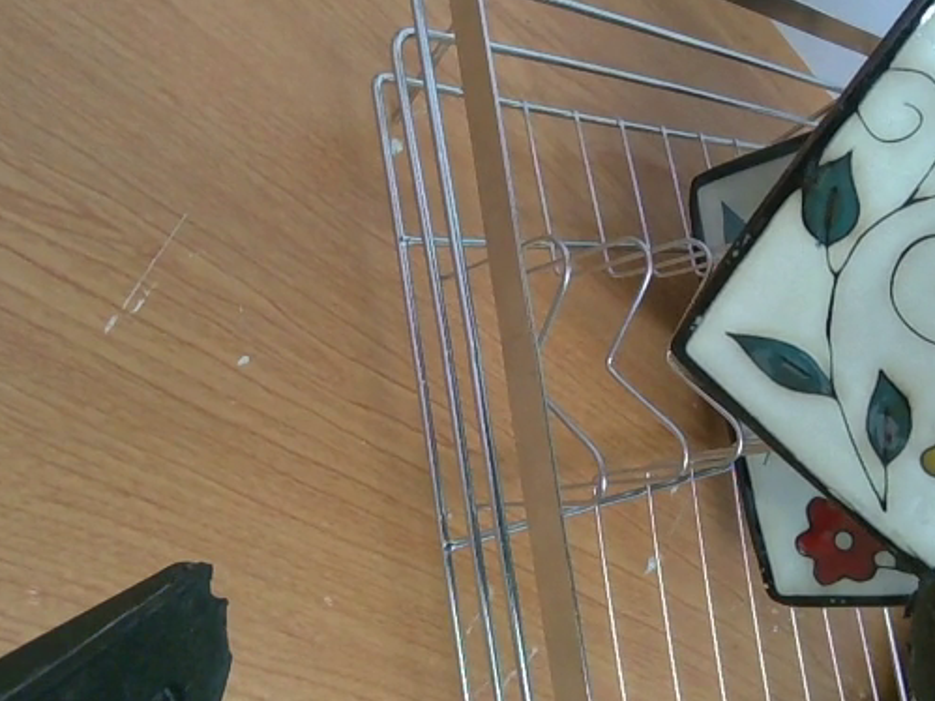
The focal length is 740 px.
Which side of the photo is the square plate @ (932, 317) on, right or left?

right

Which side, left or right, should the arm veer to avoid clipping the rack @ (628, 655)?

left

Scanning sideways across the image, starting from which edge, right or left, would the square plate @ (932, 317) turn up sooner?

right

